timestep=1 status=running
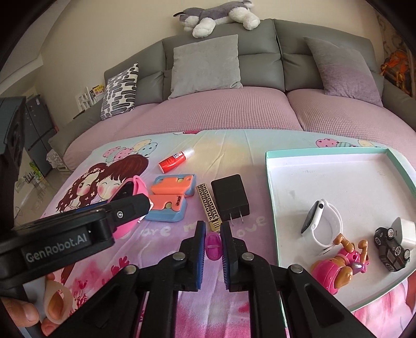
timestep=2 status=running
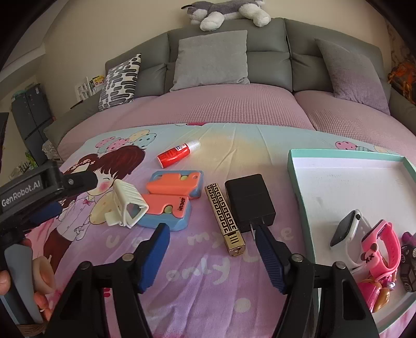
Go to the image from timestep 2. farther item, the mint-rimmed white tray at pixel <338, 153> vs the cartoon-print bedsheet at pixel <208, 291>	mint-rimmed white tray
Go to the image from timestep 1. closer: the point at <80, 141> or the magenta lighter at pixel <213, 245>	magenta lighter at pixel <213, 245>
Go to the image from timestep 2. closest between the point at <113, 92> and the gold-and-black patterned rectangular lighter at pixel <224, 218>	gold-and-black patterned rectangular lighter at pixel <224, 218>
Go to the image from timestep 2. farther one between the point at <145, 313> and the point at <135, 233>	point at <135, 233>
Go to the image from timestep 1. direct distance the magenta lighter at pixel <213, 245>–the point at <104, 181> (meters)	0.336
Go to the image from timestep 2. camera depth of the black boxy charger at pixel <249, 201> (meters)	0.149
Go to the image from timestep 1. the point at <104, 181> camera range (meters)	0.320
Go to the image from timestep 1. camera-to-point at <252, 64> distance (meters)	0.684
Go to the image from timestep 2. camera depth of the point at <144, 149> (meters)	0.298
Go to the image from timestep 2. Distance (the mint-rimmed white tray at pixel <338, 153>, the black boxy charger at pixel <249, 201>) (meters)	0.158
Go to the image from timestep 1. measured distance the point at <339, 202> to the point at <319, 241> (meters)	0.071
